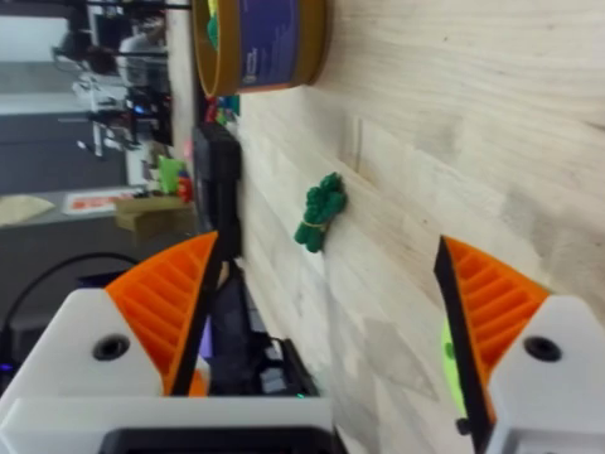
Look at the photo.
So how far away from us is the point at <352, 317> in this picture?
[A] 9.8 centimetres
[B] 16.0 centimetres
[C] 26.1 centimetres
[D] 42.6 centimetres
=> [D] 42.6 centimetres
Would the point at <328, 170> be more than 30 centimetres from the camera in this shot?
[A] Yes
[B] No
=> [A] Yes
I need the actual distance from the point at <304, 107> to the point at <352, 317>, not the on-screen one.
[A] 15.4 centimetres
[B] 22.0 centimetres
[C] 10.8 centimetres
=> [B] 22.0 centimetres
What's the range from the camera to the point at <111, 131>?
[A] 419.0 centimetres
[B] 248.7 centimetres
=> [A] 419.0 centimetres
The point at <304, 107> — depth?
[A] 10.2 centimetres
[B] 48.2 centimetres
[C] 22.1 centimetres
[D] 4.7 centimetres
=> [B] 48.2 centimetres
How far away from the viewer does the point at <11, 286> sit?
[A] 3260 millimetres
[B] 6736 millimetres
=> [A] 3260 millimetres
